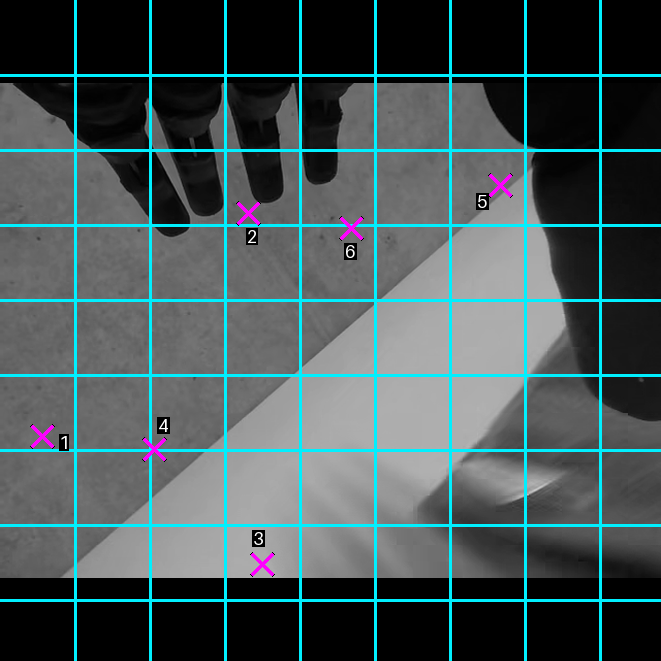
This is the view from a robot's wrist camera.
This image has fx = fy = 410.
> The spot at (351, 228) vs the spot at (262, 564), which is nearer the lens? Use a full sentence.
When the spot at (351, 228) and the spot at (262, 564) are compared by distance to the camera, the closer is the spot at (262, 564).
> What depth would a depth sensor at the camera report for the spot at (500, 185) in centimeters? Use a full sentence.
In this image, the depth of the spot at (500, 185) is roughly 87.0 centimetres.
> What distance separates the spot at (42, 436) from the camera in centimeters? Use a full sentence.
The distance from the camera to the spot at (42, 436) is 53.8 centimetres.
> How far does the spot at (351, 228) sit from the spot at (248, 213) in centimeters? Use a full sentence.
Taking depth into account, the spot at (248, 213) and the spot at (351, 228) are 18.5 centimetres apart.
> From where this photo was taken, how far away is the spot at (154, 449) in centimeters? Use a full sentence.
From the viewpoint of this photo, the spot at (154, 449) is 59.6 centimetres away.
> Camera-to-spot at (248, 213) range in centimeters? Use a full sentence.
The depth of the spot at (248, 213) is 64.7 centimetres.
